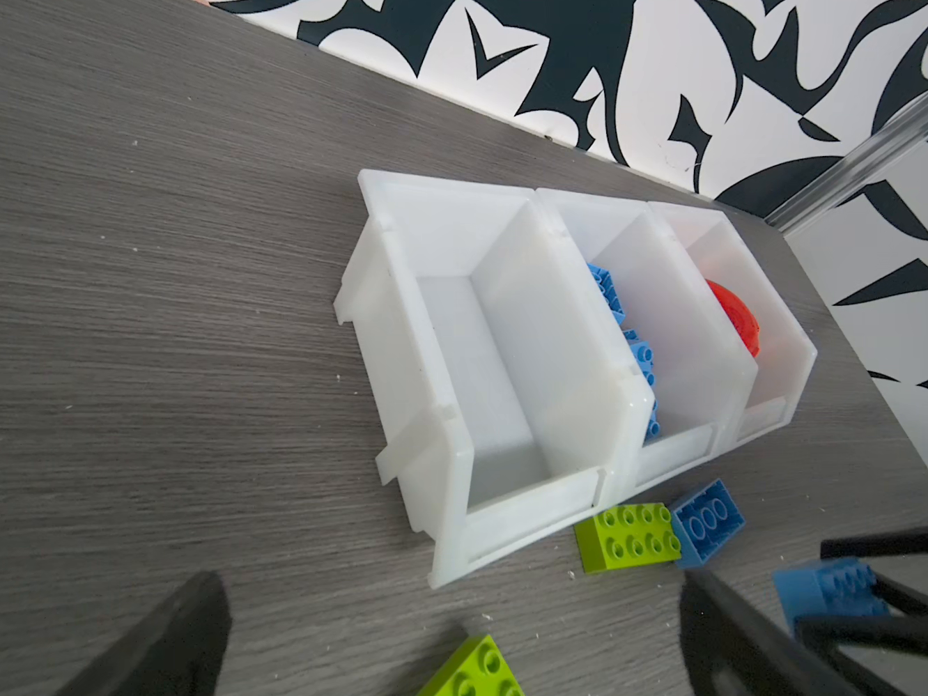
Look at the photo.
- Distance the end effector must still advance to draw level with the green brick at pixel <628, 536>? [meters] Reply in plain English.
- The along-axis distance from the fingertips to the green brick at pixel <628, 536> works out to 0.132 m.
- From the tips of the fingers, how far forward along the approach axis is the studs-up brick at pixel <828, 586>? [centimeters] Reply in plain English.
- The along-axis distance from the fingertips to the studs-up brick at pixel <828, 586> works out to 8.6 cm.
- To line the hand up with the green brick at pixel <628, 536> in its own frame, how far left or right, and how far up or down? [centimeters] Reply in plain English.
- Aligning the claw with the green brick at pixel <628, 536> in the gripper's own frame takes 10.8 cm right and 13.5 cm down.
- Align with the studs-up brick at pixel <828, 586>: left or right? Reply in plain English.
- To reach the studs-up brick at pixel <828, 586>, the hand has to go right.
